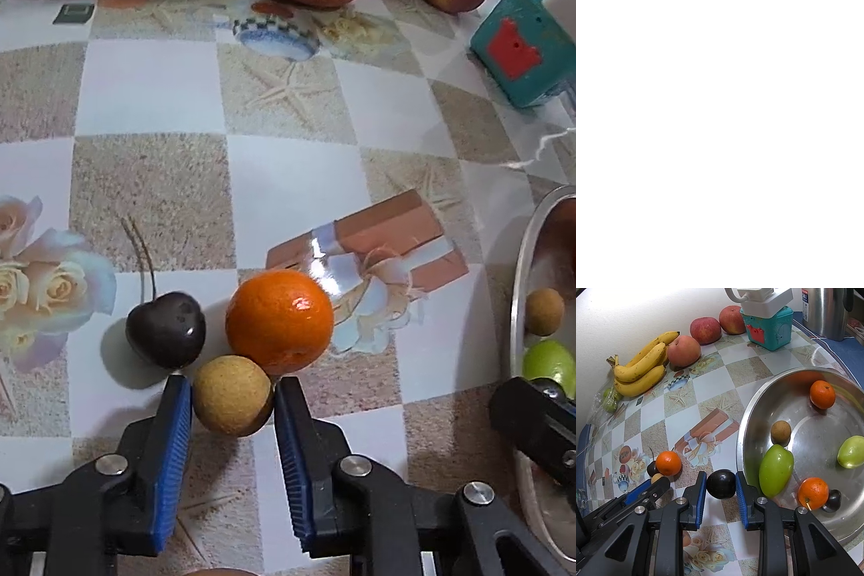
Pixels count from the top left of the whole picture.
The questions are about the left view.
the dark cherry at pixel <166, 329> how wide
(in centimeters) 2.6 centimeters
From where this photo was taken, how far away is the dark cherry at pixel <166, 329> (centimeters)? 13.3 centimeters
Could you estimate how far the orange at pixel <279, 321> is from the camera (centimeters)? 12.5 centimeters
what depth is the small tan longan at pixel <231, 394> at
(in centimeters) 11.7 centimeters
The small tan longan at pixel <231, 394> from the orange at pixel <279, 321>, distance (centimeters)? 2.7 centimeters
